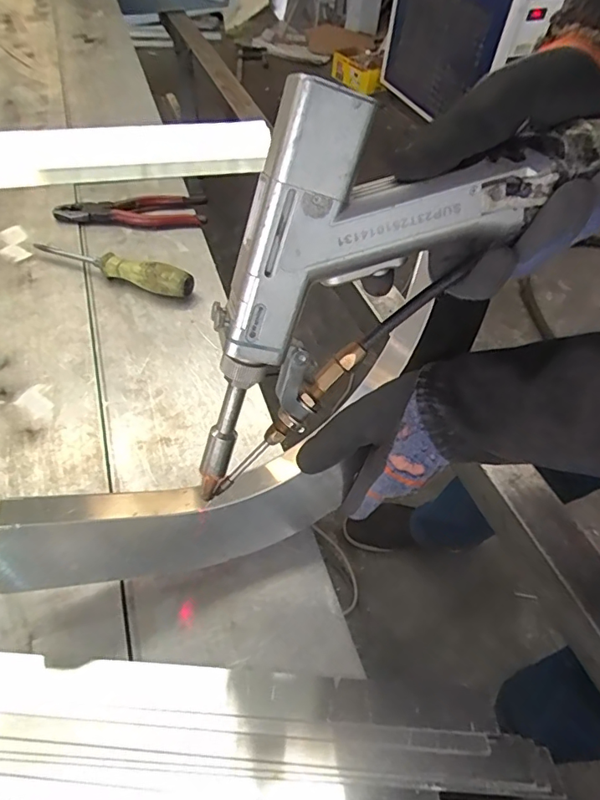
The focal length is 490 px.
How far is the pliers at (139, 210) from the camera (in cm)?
65.5
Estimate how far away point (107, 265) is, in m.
0.56
